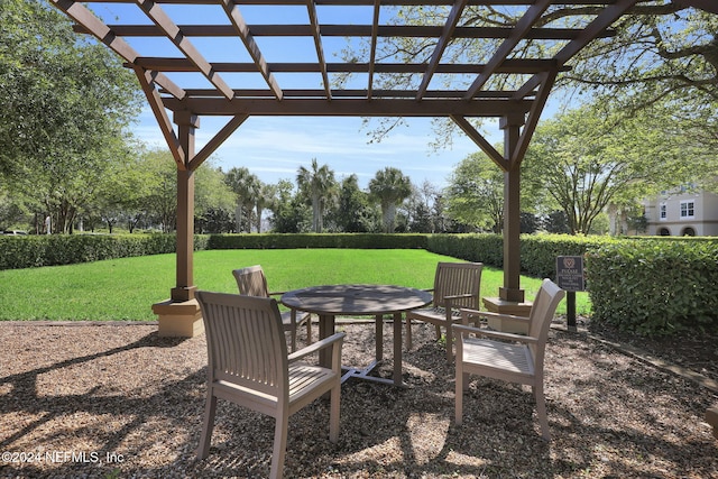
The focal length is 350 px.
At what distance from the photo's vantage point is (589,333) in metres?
4.79

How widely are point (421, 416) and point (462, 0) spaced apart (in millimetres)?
3199

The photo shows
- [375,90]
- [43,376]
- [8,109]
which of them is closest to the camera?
[43,376]

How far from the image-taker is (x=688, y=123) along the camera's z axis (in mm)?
7766

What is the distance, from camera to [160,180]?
835 inches

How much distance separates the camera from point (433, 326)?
16.8 ft

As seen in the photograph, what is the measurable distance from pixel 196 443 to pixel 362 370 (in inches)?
62.4

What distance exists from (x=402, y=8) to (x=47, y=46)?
7057mm

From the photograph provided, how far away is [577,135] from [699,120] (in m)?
3.36

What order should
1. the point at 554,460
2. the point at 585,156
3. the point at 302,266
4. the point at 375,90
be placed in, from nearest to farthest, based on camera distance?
the point at 554,460, the point at 375,90, the point at 585,156, the point at 302,266

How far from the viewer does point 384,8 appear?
11.3ft

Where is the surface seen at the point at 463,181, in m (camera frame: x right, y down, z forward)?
(6.88, -3.82, 23.00)

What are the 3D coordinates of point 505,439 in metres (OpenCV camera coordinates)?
(1.00, 1.36, 2.40)

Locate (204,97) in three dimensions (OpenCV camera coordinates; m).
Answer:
(-2.09, -1.93, 4.77)

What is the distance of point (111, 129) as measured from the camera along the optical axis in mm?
8297

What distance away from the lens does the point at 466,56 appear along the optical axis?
18.4 ft

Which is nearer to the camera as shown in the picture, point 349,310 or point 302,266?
point 349,310

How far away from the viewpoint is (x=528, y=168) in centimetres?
1655

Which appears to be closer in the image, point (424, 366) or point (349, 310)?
point (349, 310)

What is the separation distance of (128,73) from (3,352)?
7070 millimetres

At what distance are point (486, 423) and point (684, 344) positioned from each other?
3378 mm

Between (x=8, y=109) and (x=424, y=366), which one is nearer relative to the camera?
(x=424, y=366)

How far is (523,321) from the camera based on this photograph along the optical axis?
112 inches
